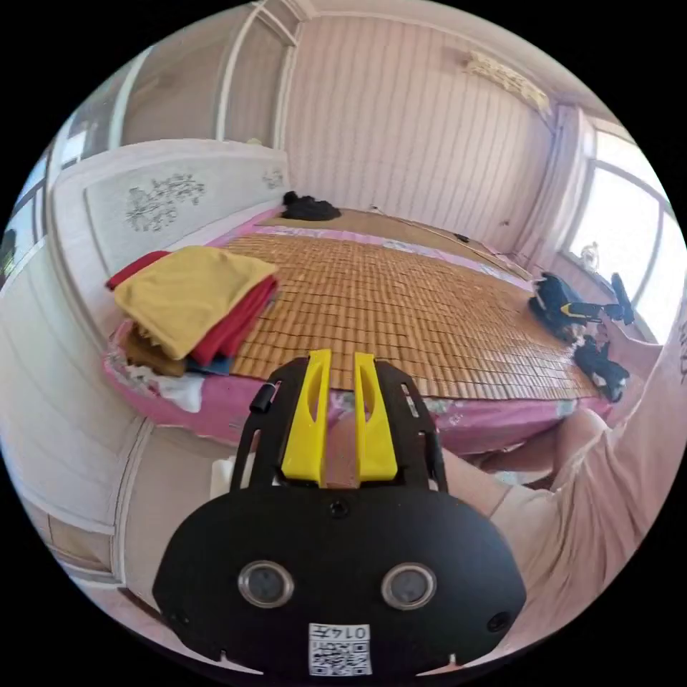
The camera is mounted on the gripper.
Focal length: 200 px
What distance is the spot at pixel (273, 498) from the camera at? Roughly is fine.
2 inches

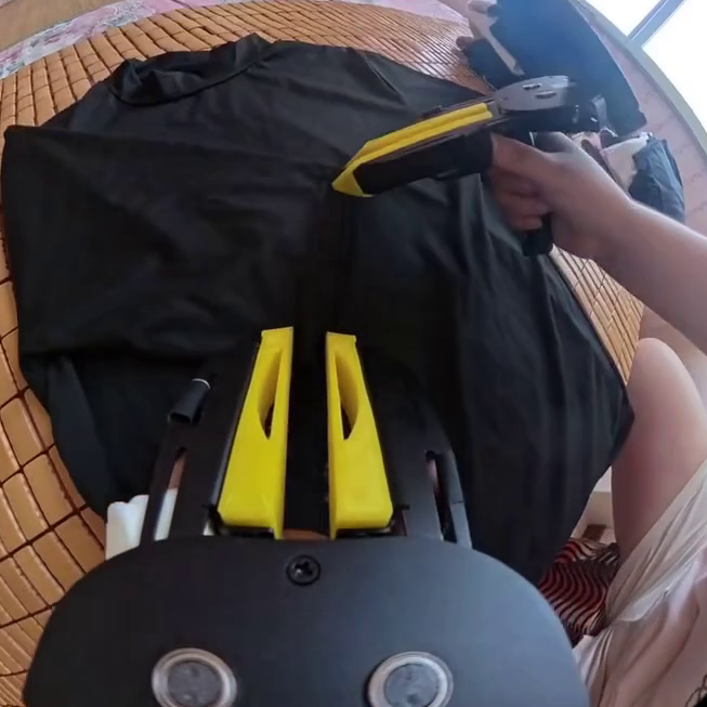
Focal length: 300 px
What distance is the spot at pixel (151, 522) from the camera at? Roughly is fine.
2 inches

